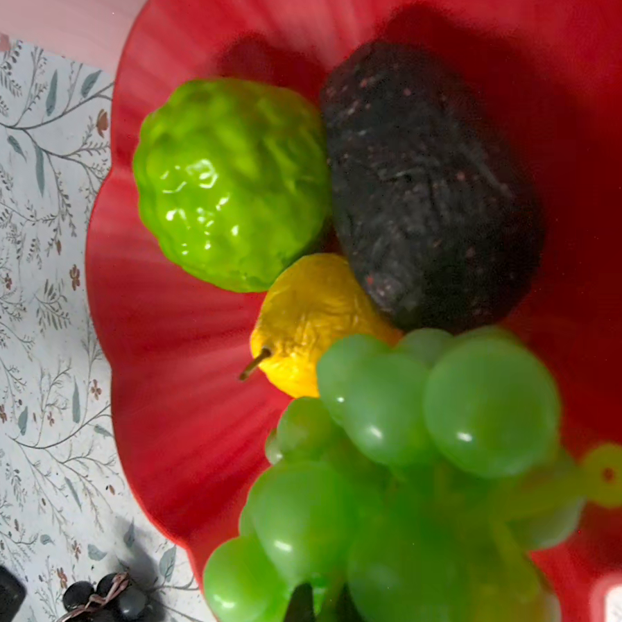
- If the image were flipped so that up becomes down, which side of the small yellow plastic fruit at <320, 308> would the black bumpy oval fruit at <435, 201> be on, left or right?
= right
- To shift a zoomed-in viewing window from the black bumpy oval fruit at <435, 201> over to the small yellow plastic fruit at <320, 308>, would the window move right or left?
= left
